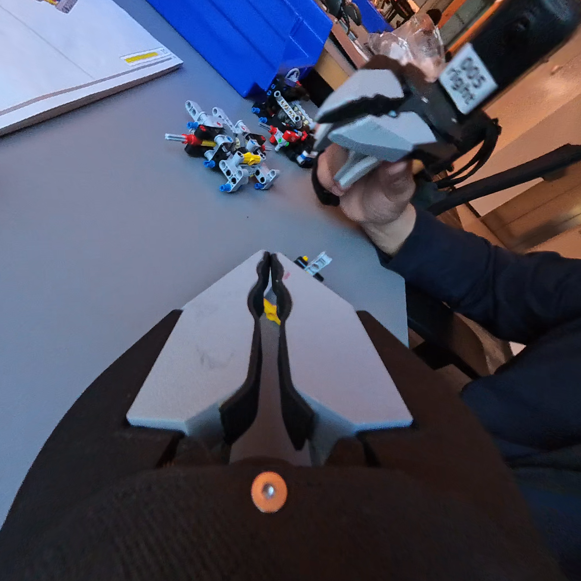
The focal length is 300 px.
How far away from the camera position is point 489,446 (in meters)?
0.064

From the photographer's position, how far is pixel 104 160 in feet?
0.597

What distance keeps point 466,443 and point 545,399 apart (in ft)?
1.031

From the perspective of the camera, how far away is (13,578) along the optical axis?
0.040 metres

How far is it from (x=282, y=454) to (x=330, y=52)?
600 mm

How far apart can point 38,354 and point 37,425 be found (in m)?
0.027

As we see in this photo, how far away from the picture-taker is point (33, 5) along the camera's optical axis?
19.9 cm

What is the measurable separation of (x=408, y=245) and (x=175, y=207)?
0.928ft

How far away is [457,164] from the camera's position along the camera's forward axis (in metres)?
2.180

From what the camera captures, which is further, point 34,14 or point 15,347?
point 34,14

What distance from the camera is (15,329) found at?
0.375 ft

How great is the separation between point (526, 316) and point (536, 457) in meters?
0.190

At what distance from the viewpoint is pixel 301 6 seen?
1.435ft

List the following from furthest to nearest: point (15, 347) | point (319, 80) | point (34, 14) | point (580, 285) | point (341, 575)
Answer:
point (319, 80) → point (580, 285) → point (34, 14) → point (15, 347) → point (341, 575)

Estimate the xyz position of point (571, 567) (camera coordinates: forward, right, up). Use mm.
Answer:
(219, 185, -184)

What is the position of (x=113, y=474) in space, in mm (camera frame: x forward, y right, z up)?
(54, -33, -34)

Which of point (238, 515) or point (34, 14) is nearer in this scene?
point (238, 515)

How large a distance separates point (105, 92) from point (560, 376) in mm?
454

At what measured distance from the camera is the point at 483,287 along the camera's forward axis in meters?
0.424

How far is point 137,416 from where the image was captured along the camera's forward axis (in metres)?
0.064

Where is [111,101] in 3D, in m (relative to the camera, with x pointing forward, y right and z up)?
(0.211, -0.134, 0.141)

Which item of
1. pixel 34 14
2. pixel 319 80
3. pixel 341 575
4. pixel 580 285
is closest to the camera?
pixel 341 575

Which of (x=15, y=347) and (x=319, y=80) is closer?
(x=15, y=347)
